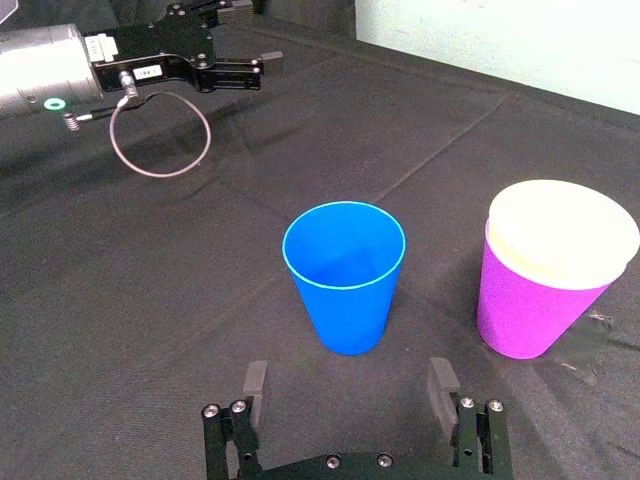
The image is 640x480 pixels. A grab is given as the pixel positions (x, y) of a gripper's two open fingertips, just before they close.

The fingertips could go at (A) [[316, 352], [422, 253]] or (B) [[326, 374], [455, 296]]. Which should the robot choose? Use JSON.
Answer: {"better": "A", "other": "slips"}

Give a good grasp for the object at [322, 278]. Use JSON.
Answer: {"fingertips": [[272, 283], [421, 272]]}

